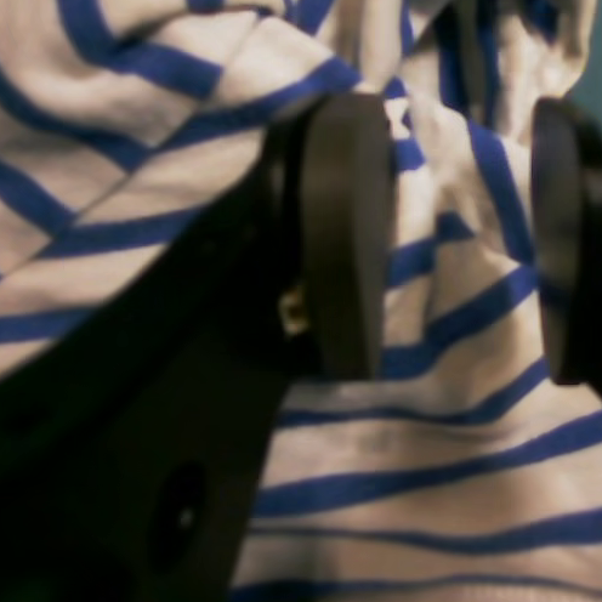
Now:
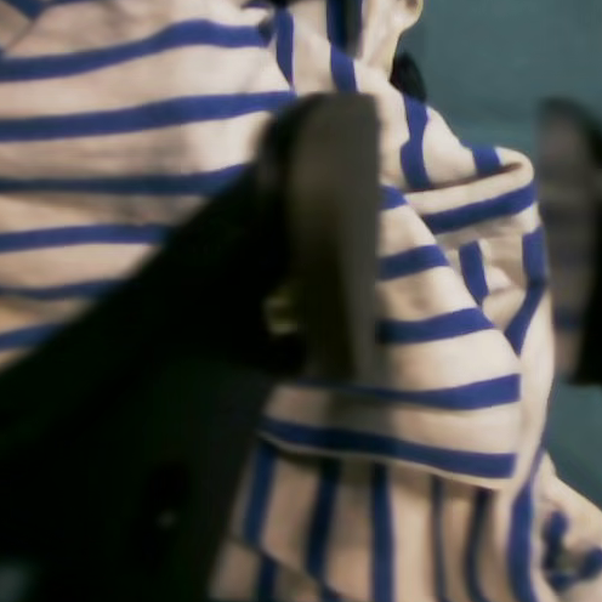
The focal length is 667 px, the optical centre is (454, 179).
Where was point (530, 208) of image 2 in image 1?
out of view
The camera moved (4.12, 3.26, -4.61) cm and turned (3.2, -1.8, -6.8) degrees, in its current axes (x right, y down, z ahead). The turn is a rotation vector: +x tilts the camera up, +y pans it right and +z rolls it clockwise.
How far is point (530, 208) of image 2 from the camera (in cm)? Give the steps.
Match in image 1: out of view, so can't triangulate
Depth: about 17.1 cm
